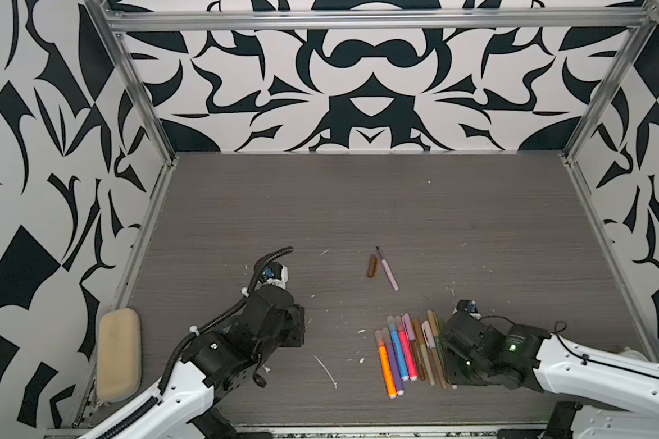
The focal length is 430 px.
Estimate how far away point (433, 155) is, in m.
1.273
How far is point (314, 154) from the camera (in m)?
1.268
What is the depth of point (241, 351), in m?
0.601
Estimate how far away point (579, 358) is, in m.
0.542
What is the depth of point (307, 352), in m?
0.875
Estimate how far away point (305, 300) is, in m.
0.950
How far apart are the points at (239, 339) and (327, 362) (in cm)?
29.4
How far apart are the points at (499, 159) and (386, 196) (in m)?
0.552
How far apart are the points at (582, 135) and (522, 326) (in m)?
0.781
